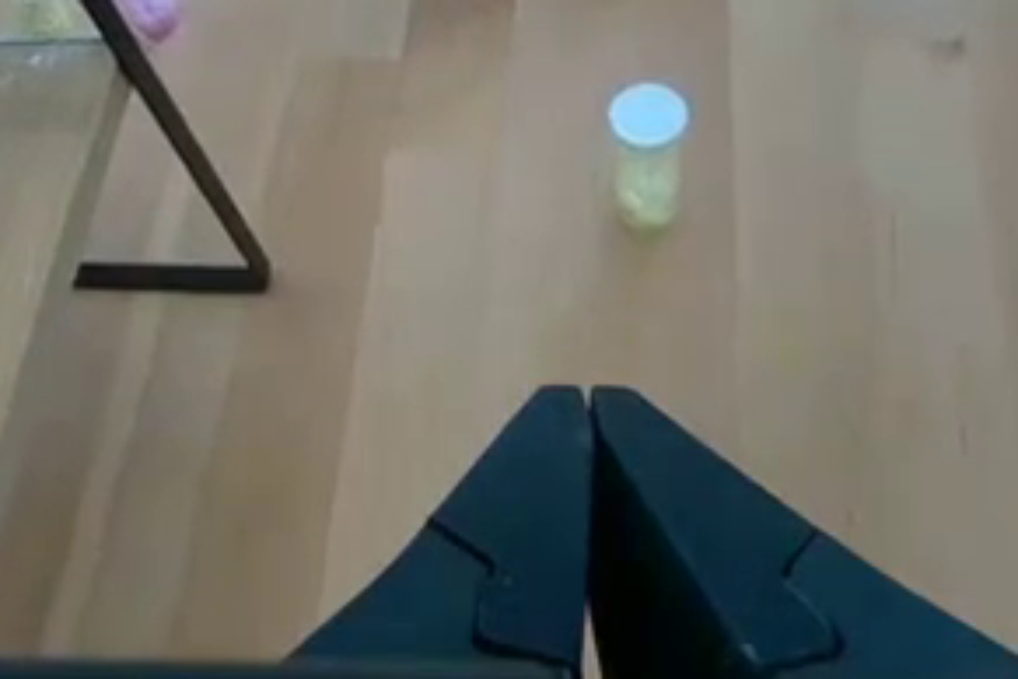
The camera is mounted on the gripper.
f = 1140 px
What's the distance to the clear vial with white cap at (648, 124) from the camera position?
Roughly 386 millimetres from the viewpoint.
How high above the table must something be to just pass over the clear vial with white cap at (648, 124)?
It reaches 65 millimetres.
